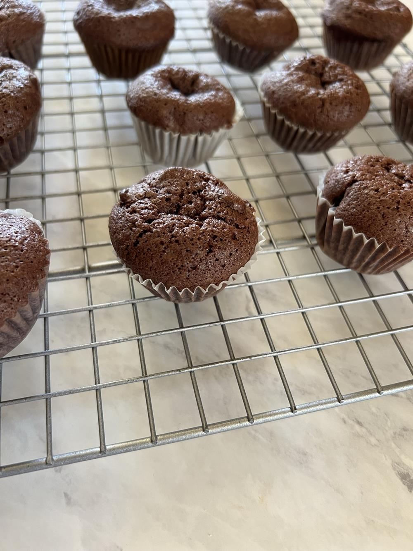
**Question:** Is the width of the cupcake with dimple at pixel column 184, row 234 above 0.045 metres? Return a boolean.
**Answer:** True

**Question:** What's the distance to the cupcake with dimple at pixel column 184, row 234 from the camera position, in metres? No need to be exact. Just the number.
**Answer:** 0.24

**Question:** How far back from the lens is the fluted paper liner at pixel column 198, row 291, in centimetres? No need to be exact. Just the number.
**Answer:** 24

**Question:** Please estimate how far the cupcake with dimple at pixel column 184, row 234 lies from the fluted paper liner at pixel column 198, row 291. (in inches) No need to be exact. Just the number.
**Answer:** 1

